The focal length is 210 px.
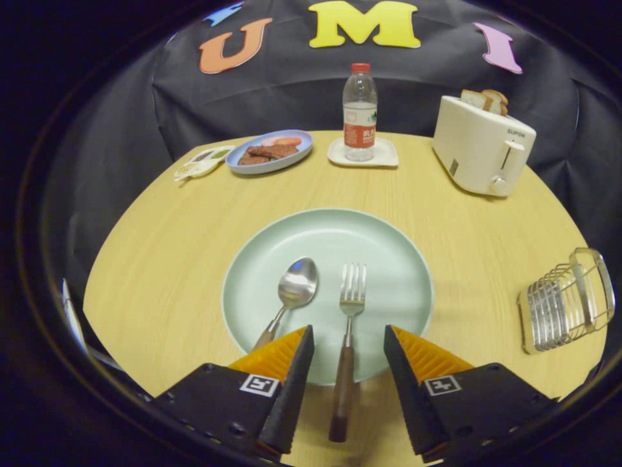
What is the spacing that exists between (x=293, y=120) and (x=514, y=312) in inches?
31.02

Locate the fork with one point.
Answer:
(346, 336)

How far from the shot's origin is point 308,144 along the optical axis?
44.2cm

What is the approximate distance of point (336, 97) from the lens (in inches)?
20.48

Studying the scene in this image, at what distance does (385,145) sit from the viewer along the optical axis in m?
0.423

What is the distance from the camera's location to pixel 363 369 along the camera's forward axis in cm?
13.4

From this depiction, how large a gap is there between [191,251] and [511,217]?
52.5 centimetres

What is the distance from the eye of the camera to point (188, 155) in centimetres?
61.1

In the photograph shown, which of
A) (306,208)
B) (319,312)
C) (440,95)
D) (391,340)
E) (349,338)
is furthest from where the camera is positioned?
(440,95)

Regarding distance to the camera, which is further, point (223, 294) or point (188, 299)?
point (188, 299)

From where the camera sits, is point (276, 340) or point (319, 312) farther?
point (319, 312)

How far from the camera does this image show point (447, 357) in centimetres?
7.5

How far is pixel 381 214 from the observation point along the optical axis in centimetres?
27.8

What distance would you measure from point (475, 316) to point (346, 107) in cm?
39.9

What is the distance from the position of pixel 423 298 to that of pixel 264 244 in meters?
0.183

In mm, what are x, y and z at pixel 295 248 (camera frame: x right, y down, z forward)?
(-18, 20, 244)

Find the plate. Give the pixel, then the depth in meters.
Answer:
(398, 260), 0.206 meters

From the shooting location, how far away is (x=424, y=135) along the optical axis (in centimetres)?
54.3

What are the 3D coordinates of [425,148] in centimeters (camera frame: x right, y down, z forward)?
(26.6, -24.2, 41.3)
